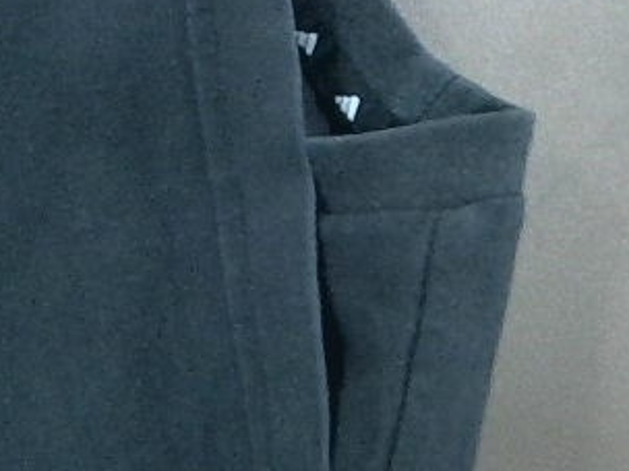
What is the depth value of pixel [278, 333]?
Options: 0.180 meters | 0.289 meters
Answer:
0.180 meters
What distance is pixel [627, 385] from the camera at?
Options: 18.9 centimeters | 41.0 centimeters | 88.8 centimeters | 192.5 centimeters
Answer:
18.9 centimeters
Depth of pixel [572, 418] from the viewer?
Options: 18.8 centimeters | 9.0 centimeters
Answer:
18.8 centimeters
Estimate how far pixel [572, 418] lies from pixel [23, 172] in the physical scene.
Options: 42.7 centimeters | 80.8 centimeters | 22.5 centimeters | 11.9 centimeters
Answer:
11.9 centimeters
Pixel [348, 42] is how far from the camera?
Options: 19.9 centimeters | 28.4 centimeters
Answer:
19.9 centimeters
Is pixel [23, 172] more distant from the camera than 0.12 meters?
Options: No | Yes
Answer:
Yes
